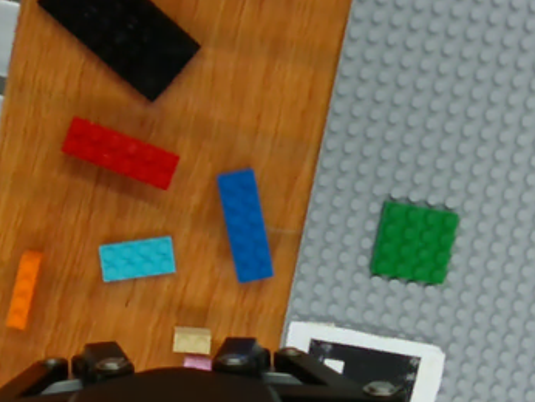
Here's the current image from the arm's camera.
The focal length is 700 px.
In standard image pixel coordinates, would the check x(the grey baseplate) > x(the orange block seen at <28, 265>) pass? Yes.
If the photo were rotated 360 degrees, which side would the orange block seen at <28, 265> end up on, left or right? Left.
Tap the grey baseplate on its left side, camera view. Does the grey baseplate end up closer or farther, relative to the larger black block seen at <95, 2>? Farther.
For an arm entering from the left edge of the camera's view, which of the larger black block seen at <95, 2> or the green block seen at <416, 231> is first in line? The larger black block.
If this photo were rotated 180 degrees, would the red block seen at <104, 147> end up to the left or right of the green block seen at <416, 231>? Right.
If you cropped rows off the bottom of the photo one at a time, which of the grey baseplate or the larger black block seen at <95, 2> would disappear first? The grey baseplate.
